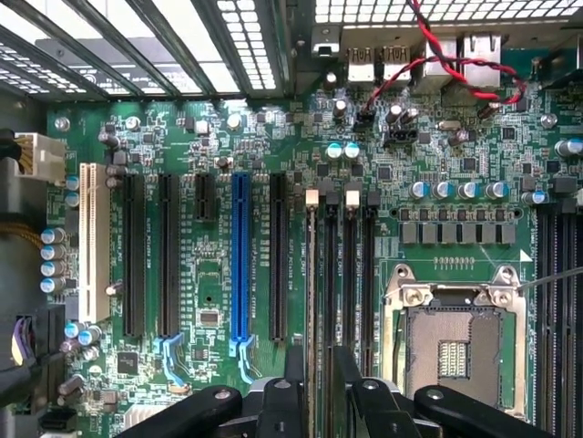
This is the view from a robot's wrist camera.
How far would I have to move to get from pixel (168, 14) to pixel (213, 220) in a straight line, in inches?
roughly 4.1 inches
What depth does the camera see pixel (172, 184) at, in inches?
roughly 7.7 inches
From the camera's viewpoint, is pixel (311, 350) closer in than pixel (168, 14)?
nope
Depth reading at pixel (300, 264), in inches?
roughly 7.8 inches
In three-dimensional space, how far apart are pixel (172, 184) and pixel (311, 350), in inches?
roughly 4.7 inches
